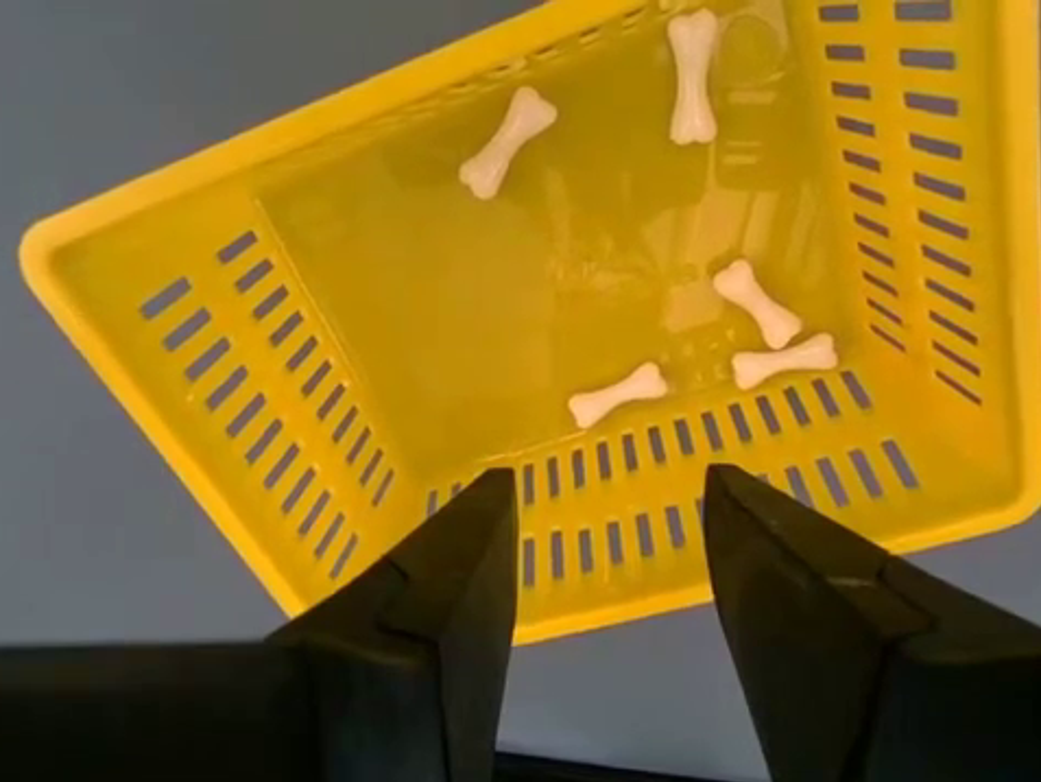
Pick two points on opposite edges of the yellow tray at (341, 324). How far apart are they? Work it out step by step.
Actual size ≈ 15.3 cm
Edges: (136, 420), (1040, 202)
Apparent size = sqrt((1040 - 136)^2 + (420 - 202)^2) = 930 px
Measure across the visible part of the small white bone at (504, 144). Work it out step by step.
Actual size ≈ 2.3 cm
Edges: (469, 187), (541, 99)
Apparent size = sqrt((541 - 469)^2 + (187 - 99)^2) = 114 px
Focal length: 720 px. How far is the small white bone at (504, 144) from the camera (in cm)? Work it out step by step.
Distance = focal length * actual size / apparent size = 720 * 2.3 / 114 = 14.5 cm
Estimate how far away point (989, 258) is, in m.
0.11
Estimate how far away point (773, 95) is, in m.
0.15
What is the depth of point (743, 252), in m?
0.17
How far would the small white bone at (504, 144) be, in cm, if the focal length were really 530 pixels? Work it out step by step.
Distance = focal length * actual size / apparent size = 530 * 2.3 / 114 = 10.7 cm
